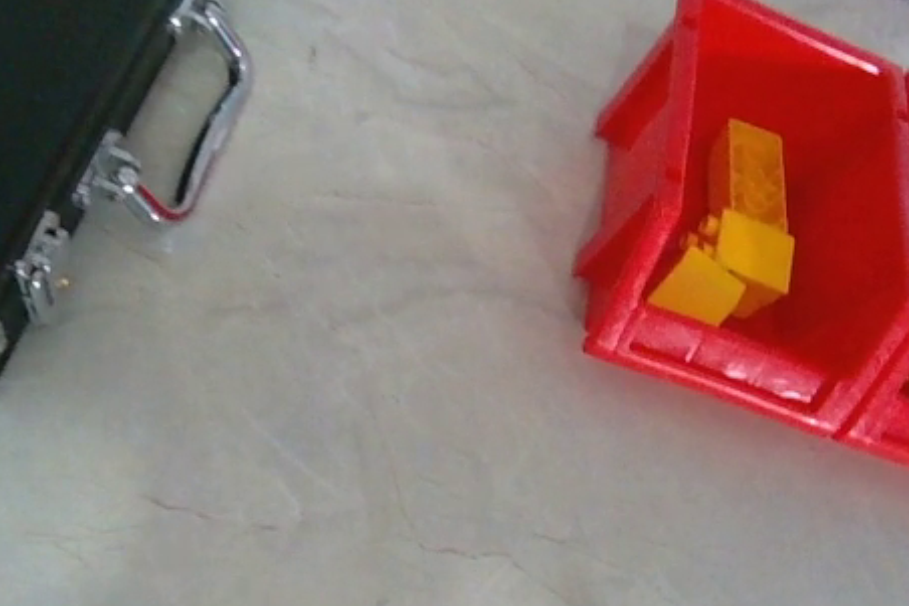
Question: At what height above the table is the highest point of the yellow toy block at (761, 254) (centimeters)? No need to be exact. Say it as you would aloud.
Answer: Four centimetres

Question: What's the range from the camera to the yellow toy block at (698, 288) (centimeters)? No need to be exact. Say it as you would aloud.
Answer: Thirty-five centimetres

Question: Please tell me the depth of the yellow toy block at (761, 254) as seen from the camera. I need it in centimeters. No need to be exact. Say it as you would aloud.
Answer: Thirty-six centimetres

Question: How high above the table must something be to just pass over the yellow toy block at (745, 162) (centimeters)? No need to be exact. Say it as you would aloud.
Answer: Three centimetres

